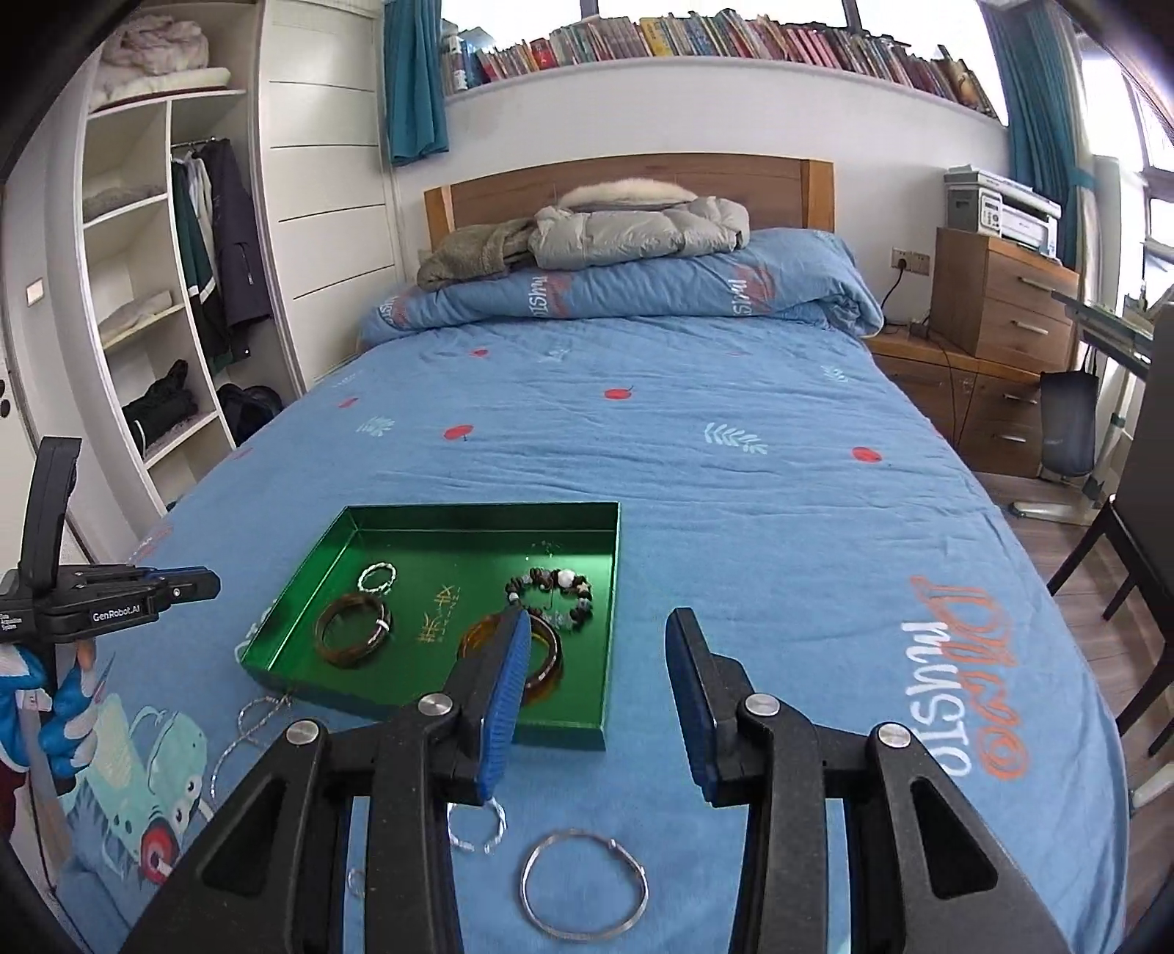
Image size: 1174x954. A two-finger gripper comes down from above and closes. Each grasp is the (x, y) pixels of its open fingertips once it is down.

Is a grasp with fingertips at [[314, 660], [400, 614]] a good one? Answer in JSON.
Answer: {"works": true}

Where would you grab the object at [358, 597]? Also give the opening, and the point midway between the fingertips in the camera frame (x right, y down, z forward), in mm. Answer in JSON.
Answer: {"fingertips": [[312, 656], [393, 602]], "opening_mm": 90, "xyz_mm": [-211, 111, 337]}

